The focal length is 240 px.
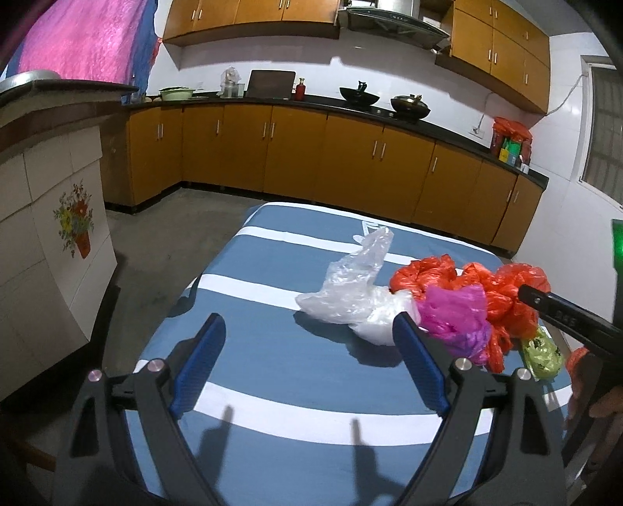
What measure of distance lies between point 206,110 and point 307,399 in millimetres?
1904

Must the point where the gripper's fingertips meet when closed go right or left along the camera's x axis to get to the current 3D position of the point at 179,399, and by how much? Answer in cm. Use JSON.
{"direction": "left", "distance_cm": 4.2}

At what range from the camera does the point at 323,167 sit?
1573mm

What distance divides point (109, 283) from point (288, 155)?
4.455 feet

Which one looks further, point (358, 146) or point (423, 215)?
point (423, 215)

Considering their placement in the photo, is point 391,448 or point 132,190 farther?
point 132,190

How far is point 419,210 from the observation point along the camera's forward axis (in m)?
1.62

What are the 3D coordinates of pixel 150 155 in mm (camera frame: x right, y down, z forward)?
(-1122, -692, 1294)

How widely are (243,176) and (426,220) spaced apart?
56.06 inches

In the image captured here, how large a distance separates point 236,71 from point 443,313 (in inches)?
89.65

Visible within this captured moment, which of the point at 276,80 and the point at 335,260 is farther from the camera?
the point at 276,80

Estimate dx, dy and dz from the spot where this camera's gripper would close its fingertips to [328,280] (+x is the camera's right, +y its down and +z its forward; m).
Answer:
(0.017, -0.011, 0.085)

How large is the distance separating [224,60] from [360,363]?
8.508 ft

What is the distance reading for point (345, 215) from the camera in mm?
468

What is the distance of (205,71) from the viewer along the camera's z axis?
1694 mm

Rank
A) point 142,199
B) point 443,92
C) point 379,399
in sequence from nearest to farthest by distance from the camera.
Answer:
1. point 379,399
2. point 142,199
3. point 443,92

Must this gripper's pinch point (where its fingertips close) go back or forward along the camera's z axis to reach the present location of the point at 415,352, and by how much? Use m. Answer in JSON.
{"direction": "back", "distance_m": 0.048}

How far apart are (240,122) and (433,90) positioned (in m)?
1.68

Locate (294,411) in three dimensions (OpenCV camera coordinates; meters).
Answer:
(-0.012, 0.118, 0.151)

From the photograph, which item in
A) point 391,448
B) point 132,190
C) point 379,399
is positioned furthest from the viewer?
point 132,190

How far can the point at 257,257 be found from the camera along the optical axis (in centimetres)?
31.1

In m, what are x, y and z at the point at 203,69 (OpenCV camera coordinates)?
(-1.072, -1.864, 1.685)

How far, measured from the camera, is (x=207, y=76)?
172.6cm

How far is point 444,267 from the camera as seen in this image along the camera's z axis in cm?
26.1

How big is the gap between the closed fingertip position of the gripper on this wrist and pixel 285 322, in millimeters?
104

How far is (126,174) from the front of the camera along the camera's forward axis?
3.858 ft

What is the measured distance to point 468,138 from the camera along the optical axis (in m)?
1.68
